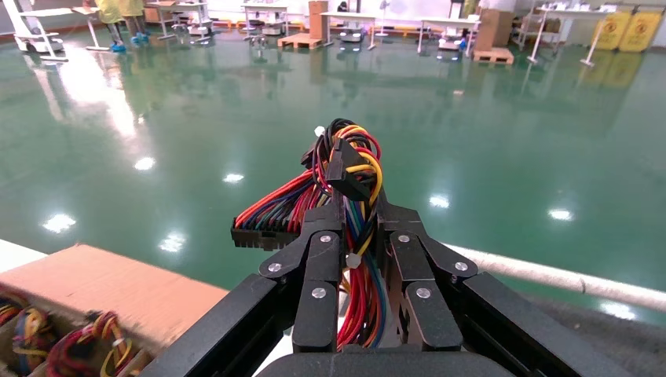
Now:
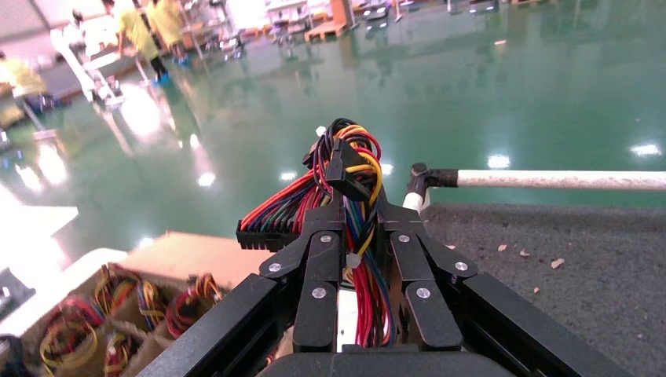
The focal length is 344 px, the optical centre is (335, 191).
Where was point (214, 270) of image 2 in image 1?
[121, 306]
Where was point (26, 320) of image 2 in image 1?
out of view
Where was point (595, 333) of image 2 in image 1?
out of view
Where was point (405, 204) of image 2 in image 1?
hidden
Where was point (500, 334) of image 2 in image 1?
on the gripper
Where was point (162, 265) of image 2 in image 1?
[59, 288]
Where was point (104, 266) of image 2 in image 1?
out of view
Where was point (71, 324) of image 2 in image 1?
out of view
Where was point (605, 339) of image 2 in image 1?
out of view
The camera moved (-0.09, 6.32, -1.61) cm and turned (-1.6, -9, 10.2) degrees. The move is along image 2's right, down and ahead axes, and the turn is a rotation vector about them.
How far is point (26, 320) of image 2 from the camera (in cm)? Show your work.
Same point in image 1: out of view, so can't triangulate
Depth ≈ 88.4 cm
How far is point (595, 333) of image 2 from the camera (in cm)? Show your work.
Same point in image 1: out of view, so can't triangulate
Depth ≈ 37.7 cm
